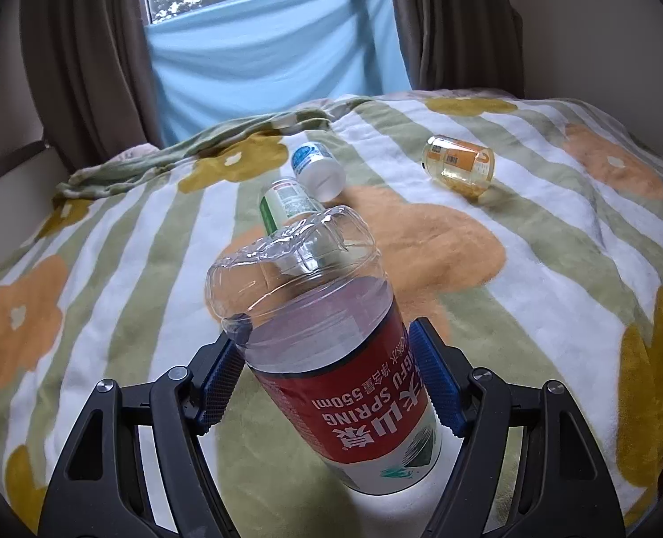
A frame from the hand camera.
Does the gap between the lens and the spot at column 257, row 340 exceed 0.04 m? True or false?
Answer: True.
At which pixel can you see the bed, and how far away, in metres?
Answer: column 555, row 298, 0.174 m
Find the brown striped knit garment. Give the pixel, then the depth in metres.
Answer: I can't see the brown striped knit garment here.
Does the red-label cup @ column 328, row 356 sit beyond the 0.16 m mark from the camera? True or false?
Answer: False.
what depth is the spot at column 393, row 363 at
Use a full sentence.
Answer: In camera coordinates, the spot at column 393, row 363 has a depth of 0.089 m.
